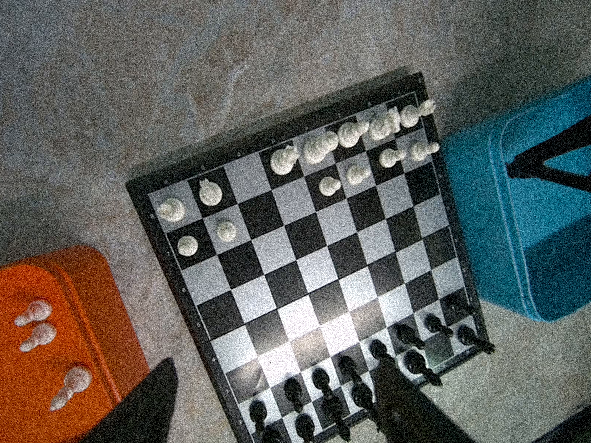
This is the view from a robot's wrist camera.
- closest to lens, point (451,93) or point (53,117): point (53,117)
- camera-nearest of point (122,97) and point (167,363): point (167,363)
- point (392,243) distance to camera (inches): 10
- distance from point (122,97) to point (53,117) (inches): 2
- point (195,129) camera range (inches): 8
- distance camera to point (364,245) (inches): 10
